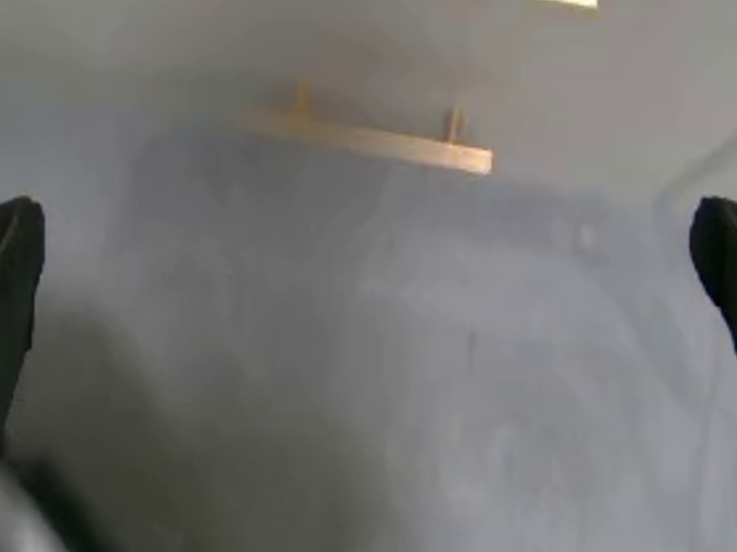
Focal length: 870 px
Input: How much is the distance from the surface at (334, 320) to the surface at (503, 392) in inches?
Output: ~5.5 inches
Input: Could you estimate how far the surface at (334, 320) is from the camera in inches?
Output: ~26.5 inches
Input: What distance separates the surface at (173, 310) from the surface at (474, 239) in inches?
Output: ~9.5 inches
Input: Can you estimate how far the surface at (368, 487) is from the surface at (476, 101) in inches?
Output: ~12.9 inches
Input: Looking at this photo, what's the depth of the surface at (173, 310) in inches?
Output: ~26.6 inches
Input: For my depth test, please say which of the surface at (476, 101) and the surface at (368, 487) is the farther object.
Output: the surface at (368, 487)
